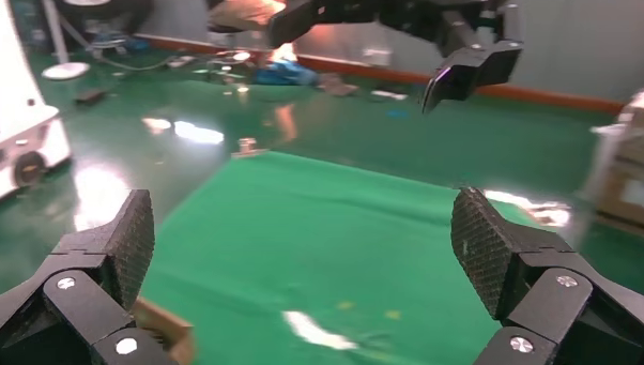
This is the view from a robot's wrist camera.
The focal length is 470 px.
Does point x=175, y=323 or point x=371, y=133 sit farther from the camera?
a: point x=175, y=323 b: point x=371, y=133
b
Give the depth of the box at x=172, y=331 relative to the camera.
a: 0.53 meters b: 0.95 meters
a
Report the depth value at point x=318, y=227.
a: 0.37 meters b: 0.76 meters
b
depth of point x=351, y=62
a: 15.74 meters b: 32.56 meters c: 7.61 meters d: 3.68 meters
d
How much distance separates the camera from point x=4, y=264?
a: 2.54 meters b: 3.66 meters c: 1.23 meters d: 1.77 meters
d
Is point x=173, y=265 in excess of 0.4 meters from the lens?
a: Yes b: No
a
Can you estimate how far point x=59, y=89 is from the box at x=172, y=331?
a: 0.96 meters b: 0.51 meters c: 1.81 meters d: 3.42 meters
d
